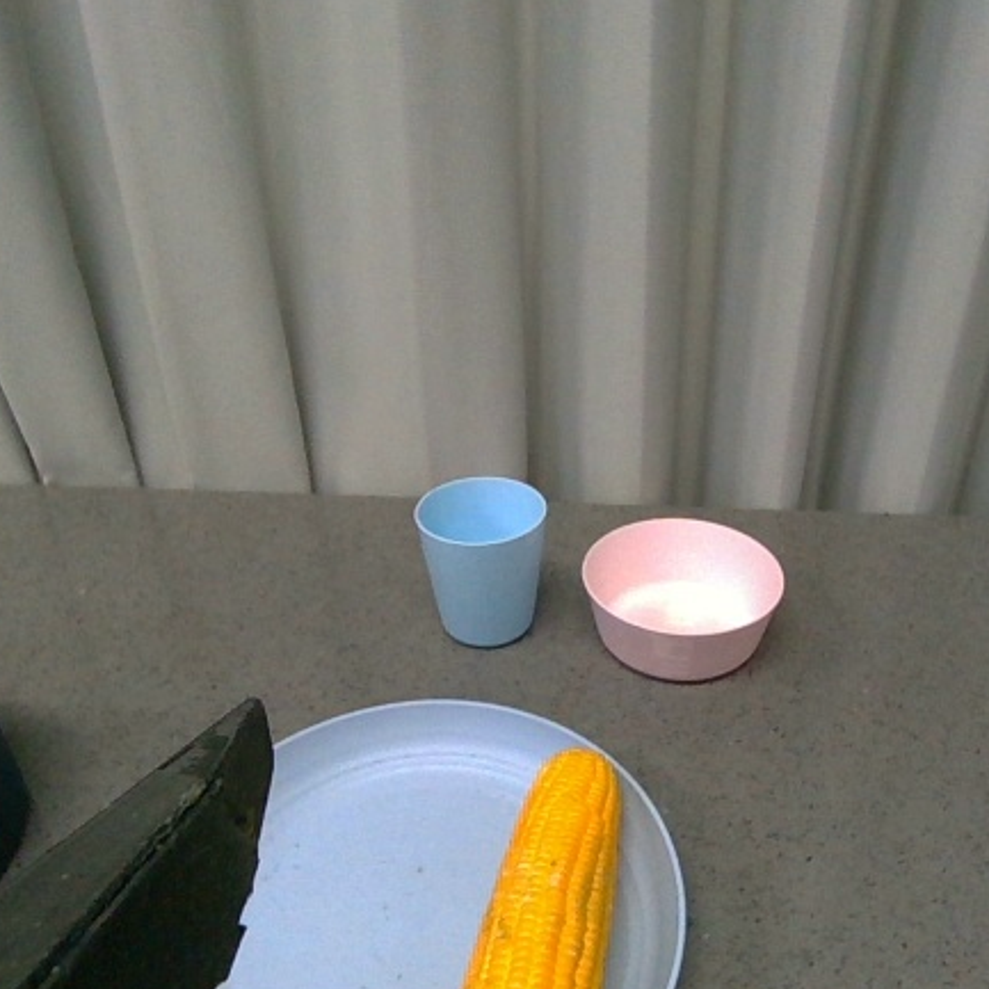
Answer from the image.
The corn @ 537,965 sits 10 inches from the gripper's fingertips.
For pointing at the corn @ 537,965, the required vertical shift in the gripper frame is down.
